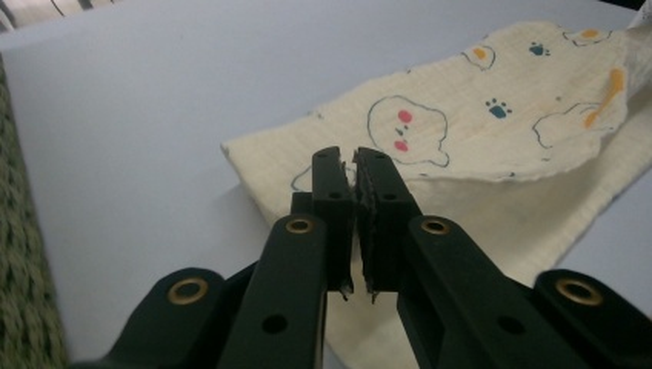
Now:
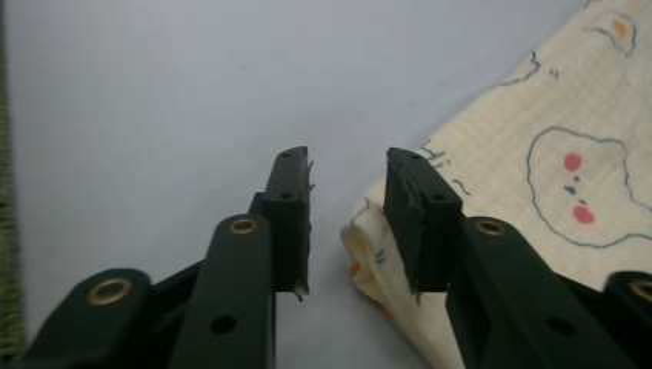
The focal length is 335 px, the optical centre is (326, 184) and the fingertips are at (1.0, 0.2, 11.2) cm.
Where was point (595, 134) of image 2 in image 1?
[427, 106]
